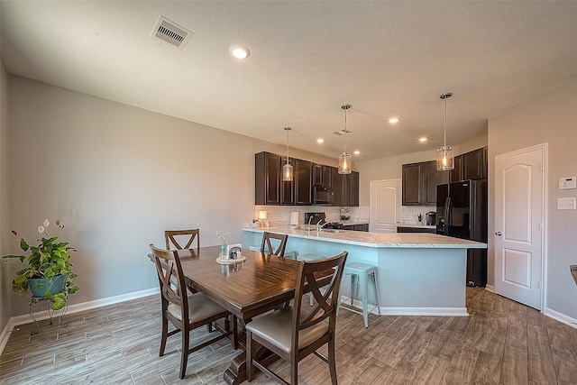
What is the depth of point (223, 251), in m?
2.48
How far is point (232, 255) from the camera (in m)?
2.43
